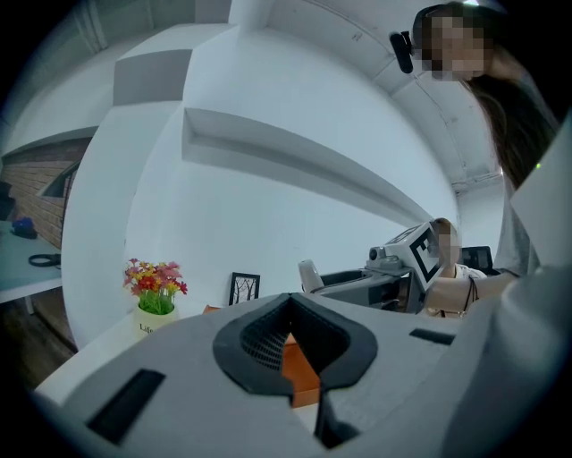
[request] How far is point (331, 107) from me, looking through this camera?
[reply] Roughly 579 mm.
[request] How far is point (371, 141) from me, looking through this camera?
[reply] Roughly 660 mm.
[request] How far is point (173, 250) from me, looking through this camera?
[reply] Roughly 436 mm.
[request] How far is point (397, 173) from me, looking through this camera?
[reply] Roughly 728 mm.
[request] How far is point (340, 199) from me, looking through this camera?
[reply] Roughly 729 mm.
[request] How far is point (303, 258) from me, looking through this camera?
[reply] Roughly 618 mm.
